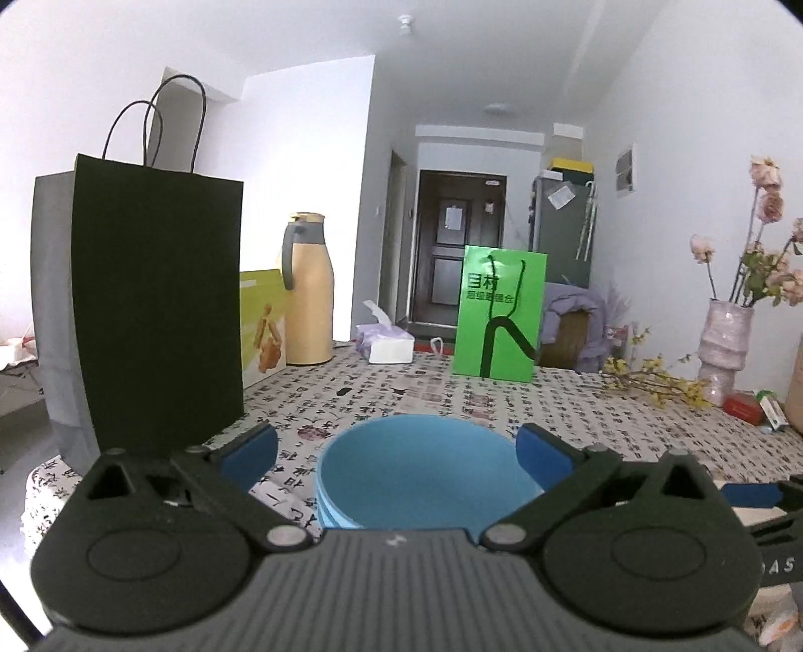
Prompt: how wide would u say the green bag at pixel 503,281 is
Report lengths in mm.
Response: around 183 millimetres

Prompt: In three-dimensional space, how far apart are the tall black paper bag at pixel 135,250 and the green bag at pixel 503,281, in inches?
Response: around 27.1 inches

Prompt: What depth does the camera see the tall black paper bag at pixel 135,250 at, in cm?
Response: around 30.9 centimetres

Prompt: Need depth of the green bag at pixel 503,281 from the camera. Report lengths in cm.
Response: around 78.6 centimetres

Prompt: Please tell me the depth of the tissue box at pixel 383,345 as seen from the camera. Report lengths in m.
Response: around 0.860 metres

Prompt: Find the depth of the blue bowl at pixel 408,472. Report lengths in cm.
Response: around 32.0 centimetres

